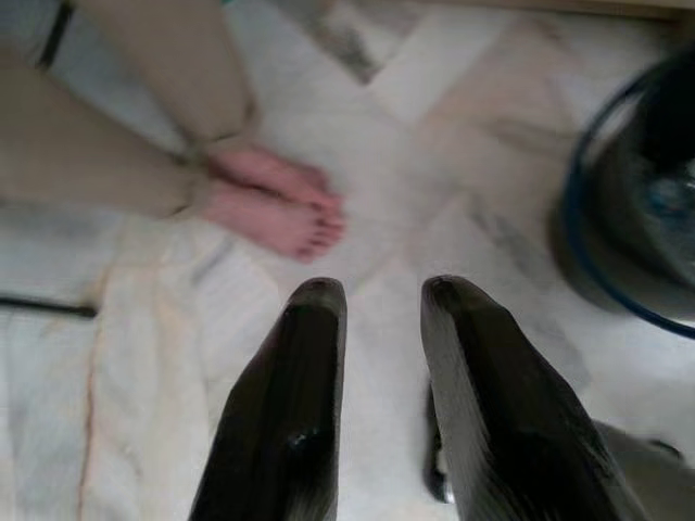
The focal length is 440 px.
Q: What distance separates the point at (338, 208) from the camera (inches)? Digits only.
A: 26.6
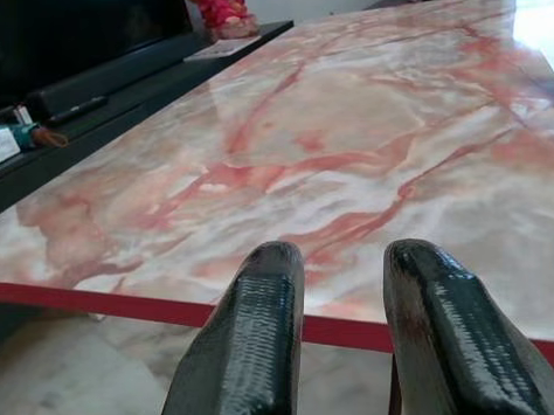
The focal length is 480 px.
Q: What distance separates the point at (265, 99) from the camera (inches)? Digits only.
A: 21.7
